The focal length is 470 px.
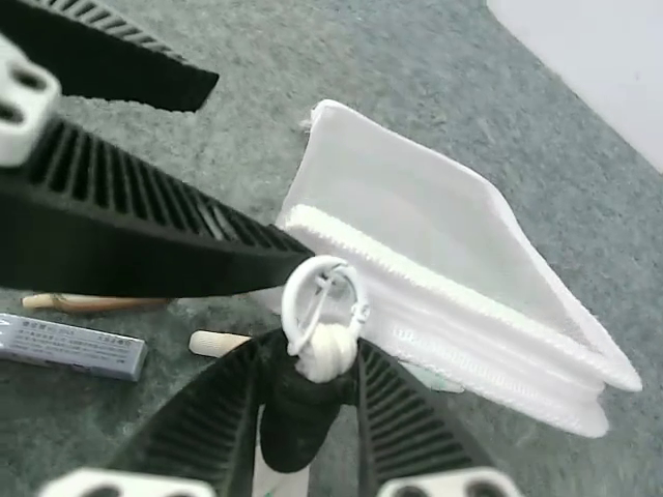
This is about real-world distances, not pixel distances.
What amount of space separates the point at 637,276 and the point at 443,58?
8.66 inches

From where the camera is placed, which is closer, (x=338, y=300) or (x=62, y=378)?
(x=338, y=300)

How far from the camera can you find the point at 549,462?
242 millimetres

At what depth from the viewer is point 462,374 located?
0.158m

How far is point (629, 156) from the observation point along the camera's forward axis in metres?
0.391

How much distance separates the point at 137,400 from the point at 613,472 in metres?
0.247

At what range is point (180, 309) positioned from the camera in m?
0.227

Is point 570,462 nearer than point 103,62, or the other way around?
point 103,62

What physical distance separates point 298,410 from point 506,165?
28.4cm

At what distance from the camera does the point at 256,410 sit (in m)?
0.101

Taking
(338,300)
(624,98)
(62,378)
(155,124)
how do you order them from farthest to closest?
(624,98)
(155,124)
(62,378)
(338,300)

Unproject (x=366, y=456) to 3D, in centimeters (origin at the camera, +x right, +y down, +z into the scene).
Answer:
(0.5, 3.8, 8.5)

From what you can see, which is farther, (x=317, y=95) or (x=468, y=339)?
(x=317, y=95)

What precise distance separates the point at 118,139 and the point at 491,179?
24.3 cm

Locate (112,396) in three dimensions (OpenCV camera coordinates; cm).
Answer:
(-9.9, 6.4, 20.4)

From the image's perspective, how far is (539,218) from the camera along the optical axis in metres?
0.332

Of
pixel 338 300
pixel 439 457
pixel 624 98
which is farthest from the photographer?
pixel 624 98

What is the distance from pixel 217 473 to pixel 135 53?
0.116 meters

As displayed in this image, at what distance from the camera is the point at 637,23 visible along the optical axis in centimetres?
34.8

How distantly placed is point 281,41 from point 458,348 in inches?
10.44

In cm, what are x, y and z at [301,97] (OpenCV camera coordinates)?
(-2.6, -10.2, 31.4)

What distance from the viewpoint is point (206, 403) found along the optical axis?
0.095 metres

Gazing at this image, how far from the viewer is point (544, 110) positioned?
385mm
